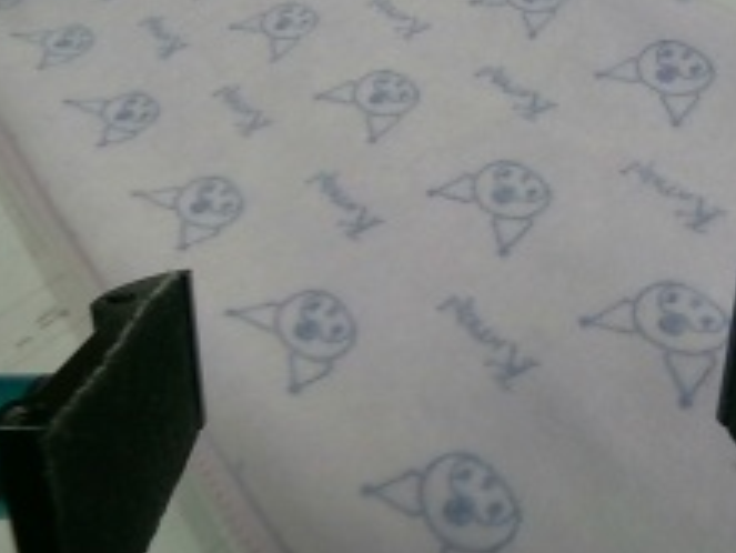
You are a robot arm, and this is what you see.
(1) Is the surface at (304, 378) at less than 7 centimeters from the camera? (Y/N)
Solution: N
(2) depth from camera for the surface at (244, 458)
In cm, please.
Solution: 16.1 centimeters
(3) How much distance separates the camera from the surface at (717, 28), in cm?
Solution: 22.1 centimeters
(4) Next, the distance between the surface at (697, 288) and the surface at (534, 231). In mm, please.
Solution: 42 millimeters
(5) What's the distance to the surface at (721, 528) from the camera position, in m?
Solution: 0.138 meters
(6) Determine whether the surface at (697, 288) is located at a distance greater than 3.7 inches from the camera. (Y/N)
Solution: Y
